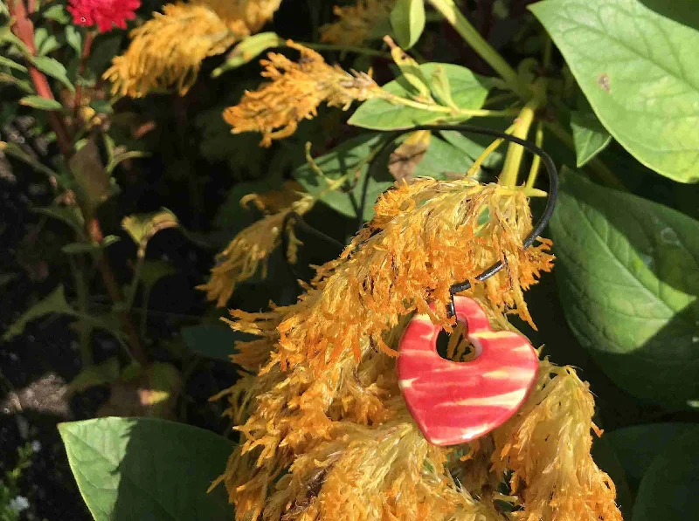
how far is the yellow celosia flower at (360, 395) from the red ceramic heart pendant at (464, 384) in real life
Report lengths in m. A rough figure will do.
0.03 metres
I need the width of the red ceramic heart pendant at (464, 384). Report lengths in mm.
The red ceramic heart pendant at (464, 384): about 37 millimetres.
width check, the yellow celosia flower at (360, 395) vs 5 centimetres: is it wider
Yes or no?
yes
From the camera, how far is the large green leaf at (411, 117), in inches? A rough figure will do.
About 12 inches.
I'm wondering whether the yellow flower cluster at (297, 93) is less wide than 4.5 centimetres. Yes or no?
yes
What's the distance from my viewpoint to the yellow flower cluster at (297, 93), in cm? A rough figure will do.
That's 30 centimetres.
